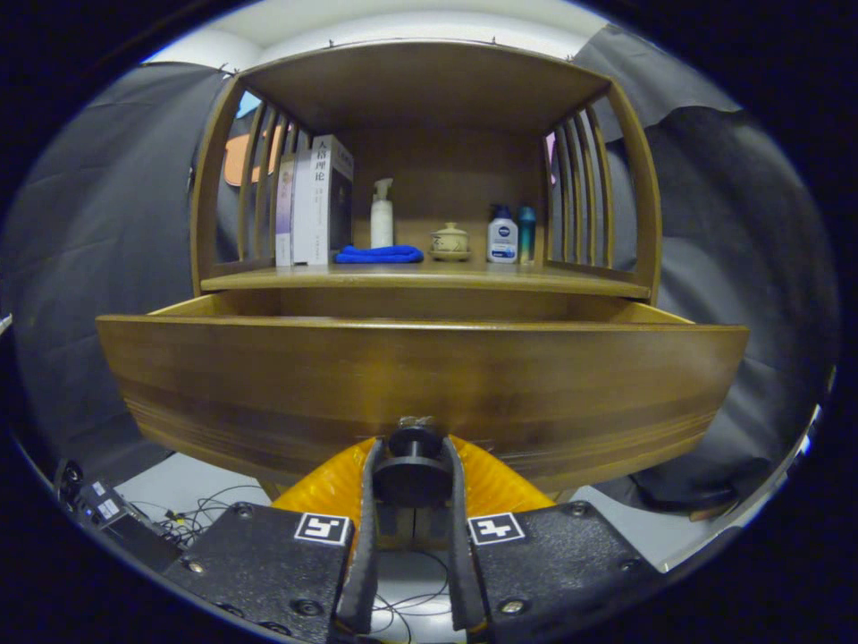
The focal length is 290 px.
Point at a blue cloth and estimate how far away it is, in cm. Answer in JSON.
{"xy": [391, 253], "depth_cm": 46.2}
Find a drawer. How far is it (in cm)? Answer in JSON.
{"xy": [268, 374], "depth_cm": 14.1}
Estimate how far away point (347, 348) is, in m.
0.137
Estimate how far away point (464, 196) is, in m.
0.556
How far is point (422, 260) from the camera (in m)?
0.495
